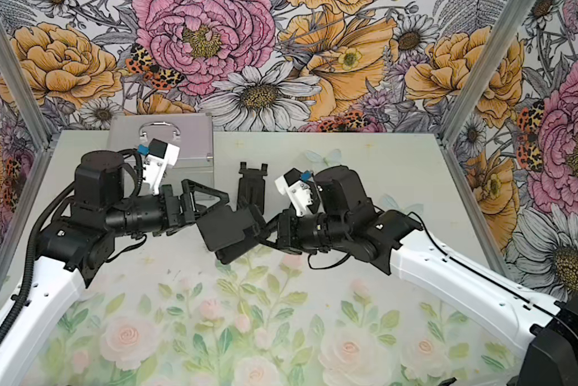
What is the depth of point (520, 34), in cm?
98.2
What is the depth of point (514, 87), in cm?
99.7
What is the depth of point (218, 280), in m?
0.952
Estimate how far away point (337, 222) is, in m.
0.669
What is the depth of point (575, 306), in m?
0.447
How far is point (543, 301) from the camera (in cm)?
45.9
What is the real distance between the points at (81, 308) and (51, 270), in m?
0.455
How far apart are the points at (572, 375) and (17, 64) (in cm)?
119.8
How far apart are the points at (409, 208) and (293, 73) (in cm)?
45.6
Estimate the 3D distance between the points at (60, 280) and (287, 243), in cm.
34.8
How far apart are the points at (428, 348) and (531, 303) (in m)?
0.459
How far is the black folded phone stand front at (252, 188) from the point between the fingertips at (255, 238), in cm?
25.7
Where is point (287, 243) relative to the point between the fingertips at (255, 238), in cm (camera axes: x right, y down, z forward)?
4.4, -0.8, -10.1
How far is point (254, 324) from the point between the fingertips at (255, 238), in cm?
22.0
